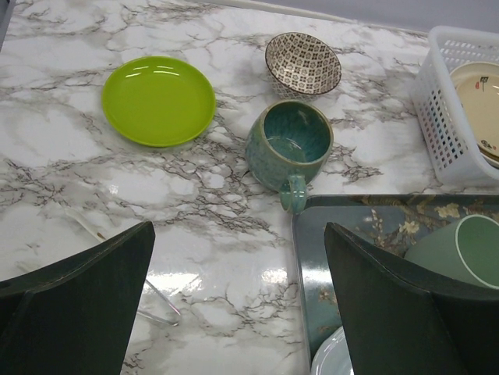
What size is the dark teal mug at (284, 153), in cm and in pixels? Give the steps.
True size ≈ 11.5 cm
Edge pixels: (268, 187), (308, 104)
Size in the image = √((308 − 268)² + (187 − 104)²) = 92 px
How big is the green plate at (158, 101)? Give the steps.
True size ≈ 15.0 cm
Edge pixels: (102, 101), (215, 101)
Size in the image = 215 − 102 = 113 px
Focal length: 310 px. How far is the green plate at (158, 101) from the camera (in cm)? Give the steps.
Depth = focal length × true size ÷ size in the image = 310 × 15.0 ÷ 113 = 41.2 cm
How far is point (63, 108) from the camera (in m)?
0.404
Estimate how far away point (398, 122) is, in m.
0.518
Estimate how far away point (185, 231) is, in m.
0.374
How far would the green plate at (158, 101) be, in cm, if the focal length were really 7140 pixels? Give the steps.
Depth = focal length × true size ÷ size in the image = 7140 × 15.0 ÷ 113 = 947.8 cm
